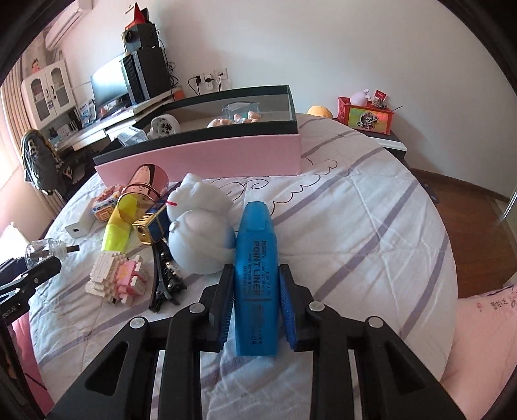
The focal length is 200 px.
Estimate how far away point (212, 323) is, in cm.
6.8
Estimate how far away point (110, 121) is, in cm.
86.4
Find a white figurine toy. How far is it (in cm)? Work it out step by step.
Pixel: (202, 235)
Endpoints: (170, 225), (229, 222)
Apparent size = sqrt((229 - 170)^2 + (225 - 222)^2) = 59 px
Real size ≈ 3.8 cm
Distance from the camera = focal length * real size / apparent size = 200 * 3.8 / 59 = 12.9 cm
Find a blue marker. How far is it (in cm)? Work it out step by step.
Pixel: (255, 283)
Endpoints: (234, 279), (277, 278)
Apparent size = sqrt((277 - 234)^2 + (279 - 278)^2) = 43 px
Real size ≈ 2.3 cm
Distance from the camera = focal length * real size / apparent size = 200 * 2.3 / 43 = 10.7 cm
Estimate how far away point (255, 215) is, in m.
0.136
